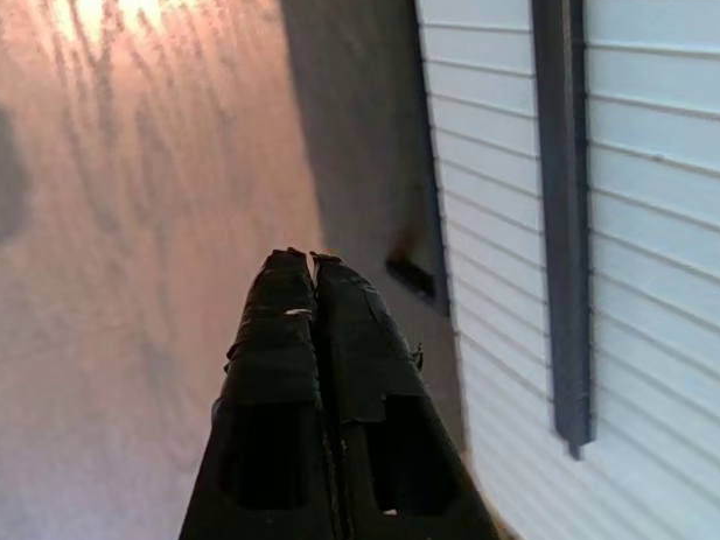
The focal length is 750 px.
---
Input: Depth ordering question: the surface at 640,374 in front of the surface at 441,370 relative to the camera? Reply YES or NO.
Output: YES
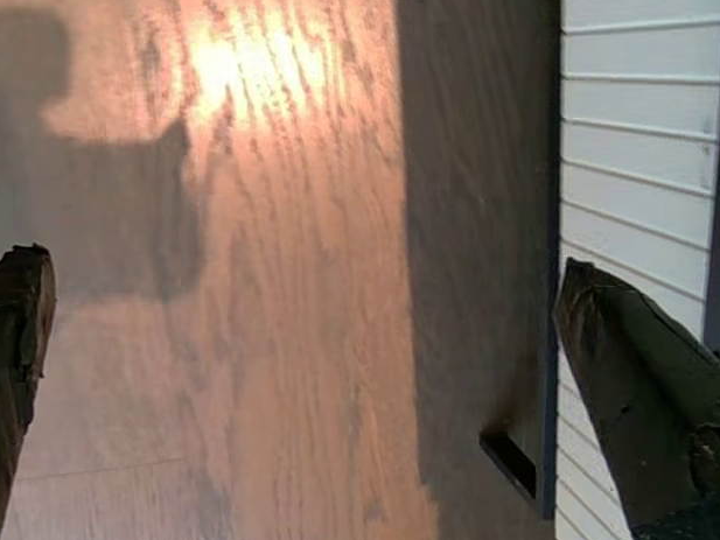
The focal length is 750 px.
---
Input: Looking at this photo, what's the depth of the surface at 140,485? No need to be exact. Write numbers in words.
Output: fifty-three centimetres
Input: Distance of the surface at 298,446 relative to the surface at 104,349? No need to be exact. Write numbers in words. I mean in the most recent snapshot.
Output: sixteen centimetres
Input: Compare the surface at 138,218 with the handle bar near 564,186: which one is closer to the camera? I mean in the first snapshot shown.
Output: the handle bar near 564,186
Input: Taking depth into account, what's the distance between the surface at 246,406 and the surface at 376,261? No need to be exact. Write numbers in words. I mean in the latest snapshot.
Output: fourteen centimetres
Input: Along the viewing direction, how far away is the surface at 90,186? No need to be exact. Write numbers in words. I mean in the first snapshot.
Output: fifty-four centimetres
